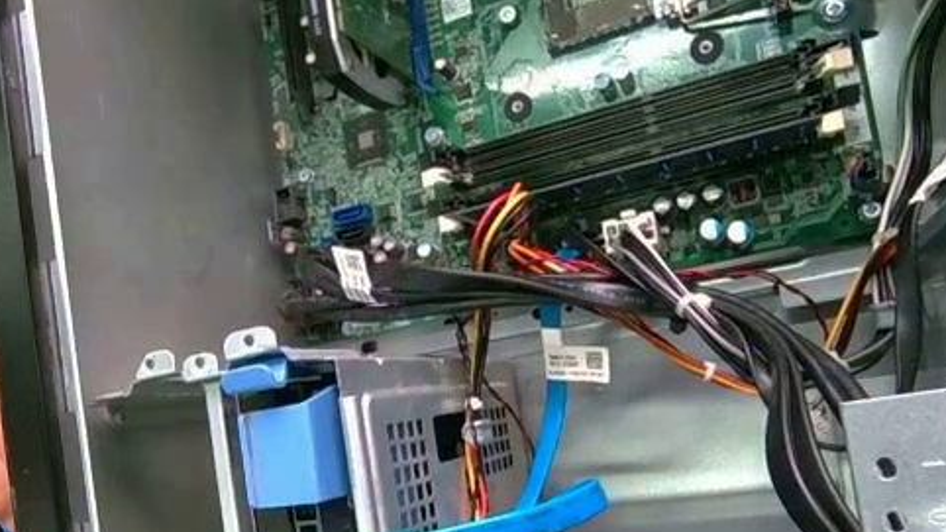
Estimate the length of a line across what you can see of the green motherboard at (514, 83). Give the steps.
Actual size ≈ 25.1 cm
Edges: (271, 83), (864, 83)
Size in the image = 864 − 271 = 593 px
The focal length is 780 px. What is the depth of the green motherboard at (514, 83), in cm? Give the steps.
Distance from the camera = focal length × actual size / size in the image = 780 × 25.1 / 593 = 33.0 cm
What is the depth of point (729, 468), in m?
0.304
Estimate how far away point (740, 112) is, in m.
0.279
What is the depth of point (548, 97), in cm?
31.5
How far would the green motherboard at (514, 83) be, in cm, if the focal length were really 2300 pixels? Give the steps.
Distance from the camera = focal length × actual size / size in the image = 2300 × 25.1 / 593 = 97.4 cm
